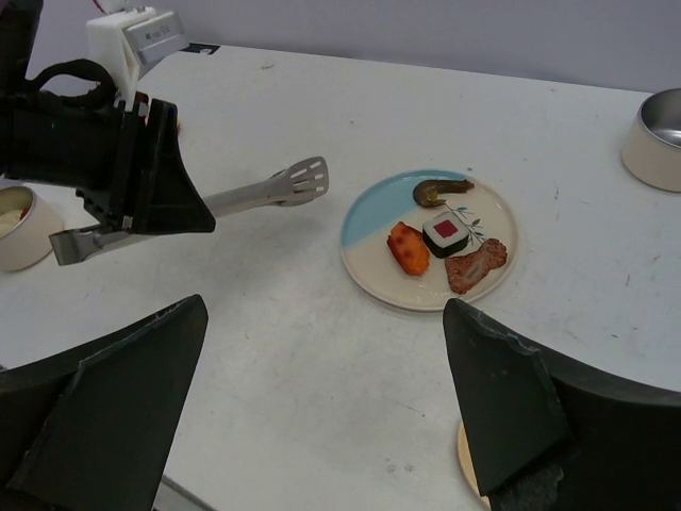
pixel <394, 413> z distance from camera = 39.7 cm
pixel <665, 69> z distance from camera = 56.3 cm
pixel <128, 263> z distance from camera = 56.9 cm
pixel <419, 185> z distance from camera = 53.4 cm
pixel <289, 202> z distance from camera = 45.8 cm
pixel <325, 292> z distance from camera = 48.8 cm
